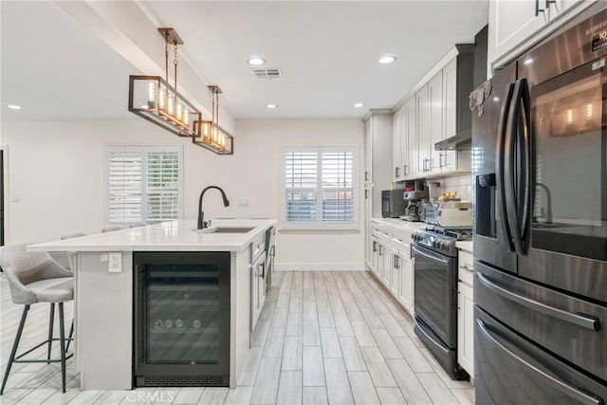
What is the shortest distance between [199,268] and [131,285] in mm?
427

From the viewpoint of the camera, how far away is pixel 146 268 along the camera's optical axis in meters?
2.15

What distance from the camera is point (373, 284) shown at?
189 inches

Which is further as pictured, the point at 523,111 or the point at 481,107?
the point at 481,107

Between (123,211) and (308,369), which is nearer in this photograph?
(308,369)

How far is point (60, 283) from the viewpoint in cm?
236

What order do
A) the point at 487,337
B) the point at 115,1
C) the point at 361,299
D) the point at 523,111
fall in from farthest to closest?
the point at 361,299 → the point at 115,1 → the point at 487,337 → the point at 523,111

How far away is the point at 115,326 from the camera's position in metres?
2.08

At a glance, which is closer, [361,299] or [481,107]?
[481,107]

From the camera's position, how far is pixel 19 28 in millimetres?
2518

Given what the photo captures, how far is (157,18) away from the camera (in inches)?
99.2

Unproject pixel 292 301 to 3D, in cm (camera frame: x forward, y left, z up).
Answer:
(396, 13, -118)

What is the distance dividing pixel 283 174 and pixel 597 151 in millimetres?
4918

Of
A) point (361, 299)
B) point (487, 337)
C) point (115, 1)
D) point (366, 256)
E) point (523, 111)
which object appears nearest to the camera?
point (523, 111)

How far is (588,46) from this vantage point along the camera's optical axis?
39.6 inches

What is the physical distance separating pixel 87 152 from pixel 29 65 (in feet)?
8.70

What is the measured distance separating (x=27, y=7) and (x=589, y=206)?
328cm

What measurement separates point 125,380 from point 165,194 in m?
4.05

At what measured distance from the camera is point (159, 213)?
575 cm

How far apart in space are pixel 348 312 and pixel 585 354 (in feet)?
8.72

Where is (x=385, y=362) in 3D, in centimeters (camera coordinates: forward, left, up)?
(248, -61, -120)

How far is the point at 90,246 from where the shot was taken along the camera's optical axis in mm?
2018

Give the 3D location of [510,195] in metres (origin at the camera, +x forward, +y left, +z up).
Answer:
(1.24, -0.77, 0.02)
